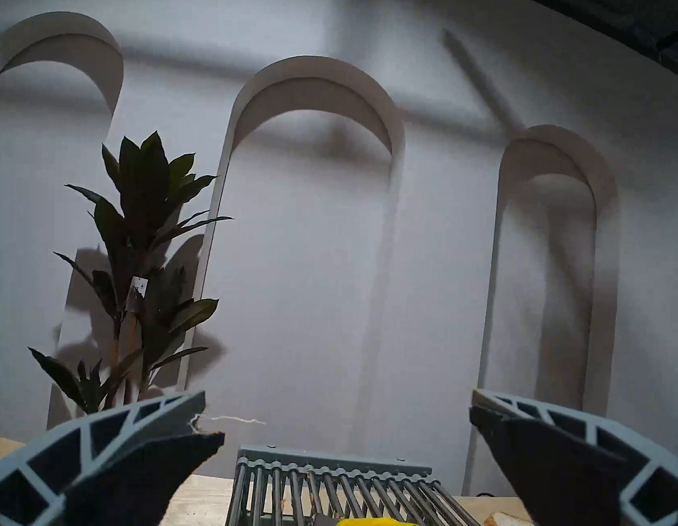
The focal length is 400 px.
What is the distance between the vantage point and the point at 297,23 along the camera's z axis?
1.828 meters

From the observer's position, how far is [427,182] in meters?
1.840

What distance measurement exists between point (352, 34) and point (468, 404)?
5.995 ft

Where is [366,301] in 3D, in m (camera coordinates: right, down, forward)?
(0.131, 0.179, 1.899)

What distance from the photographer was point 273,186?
189.5 centimetres

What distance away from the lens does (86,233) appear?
1.537 m

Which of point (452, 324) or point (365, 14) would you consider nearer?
point (452, 324)

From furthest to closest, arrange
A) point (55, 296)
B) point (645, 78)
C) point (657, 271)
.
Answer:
point (645, 78) → point (657, 271) → point (55, 296)

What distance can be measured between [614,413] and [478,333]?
93.0 centimetres

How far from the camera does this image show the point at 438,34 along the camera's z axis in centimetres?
196.8

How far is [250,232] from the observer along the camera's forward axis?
1.847 meters

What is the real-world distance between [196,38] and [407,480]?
1956 millimetres

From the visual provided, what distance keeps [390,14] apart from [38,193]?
1.886 meters

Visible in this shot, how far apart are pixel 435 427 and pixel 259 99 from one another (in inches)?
69.28

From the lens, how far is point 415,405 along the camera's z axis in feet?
5.555

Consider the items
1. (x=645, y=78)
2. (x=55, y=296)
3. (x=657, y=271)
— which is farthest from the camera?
(x=645, y=78)

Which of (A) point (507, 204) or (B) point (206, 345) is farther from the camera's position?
(A) point (507, 204)

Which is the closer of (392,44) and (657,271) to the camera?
(392,44)

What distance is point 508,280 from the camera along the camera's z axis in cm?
206.8

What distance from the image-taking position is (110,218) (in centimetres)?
131.0

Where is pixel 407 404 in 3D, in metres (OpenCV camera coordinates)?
(0.300, 0.615, 1.688)

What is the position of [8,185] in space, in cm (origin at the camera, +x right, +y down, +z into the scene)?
(-152.5, -36.8, 165.1)

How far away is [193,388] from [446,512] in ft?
5.272
